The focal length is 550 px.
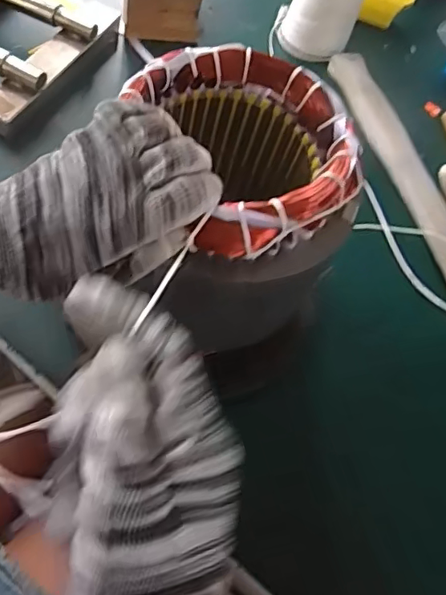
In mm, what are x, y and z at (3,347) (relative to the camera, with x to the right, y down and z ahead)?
(-160, 33, 389)

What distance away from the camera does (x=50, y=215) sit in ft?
0.809

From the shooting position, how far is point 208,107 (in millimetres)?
342

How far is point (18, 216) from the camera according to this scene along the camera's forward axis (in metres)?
0.252

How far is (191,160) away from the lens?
0.249 m

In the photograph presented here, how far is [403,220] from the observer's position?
496mm

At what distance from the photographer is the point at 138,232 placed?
0.249 meters

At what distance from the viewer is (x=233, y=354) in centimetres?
40.0

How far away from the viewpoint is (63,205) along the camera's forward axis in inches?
9.67

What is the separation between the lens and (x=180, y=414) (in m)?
0.214

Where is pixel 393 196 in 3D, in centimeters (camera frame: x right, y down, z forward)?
(14.7, -9.6, 50.6)

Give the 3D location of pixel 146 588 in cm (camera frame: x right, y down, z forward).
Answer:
(-2.7, 8.7, 19.1)
